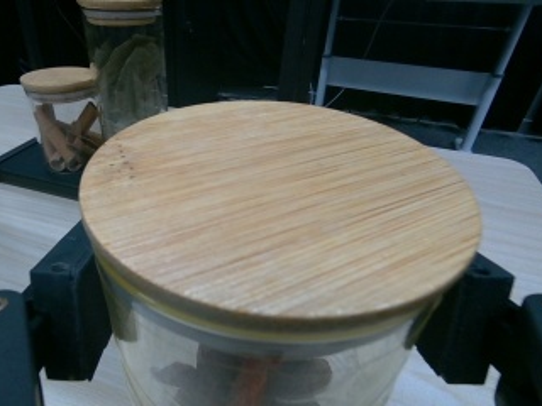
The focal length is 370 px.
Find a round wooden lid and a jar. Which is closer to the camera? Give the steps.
Round wooden lid: at (282, 222), depth ~ 6.0 cm
Jar: at (60, 88), depth ~ 31.2 cm
Compare the depths: 6.0 < 31.2
Closer: round wooden lid
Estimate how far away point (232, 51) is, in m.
2.26
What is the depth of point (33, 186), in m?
0.36
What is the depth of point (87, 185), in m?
0.07
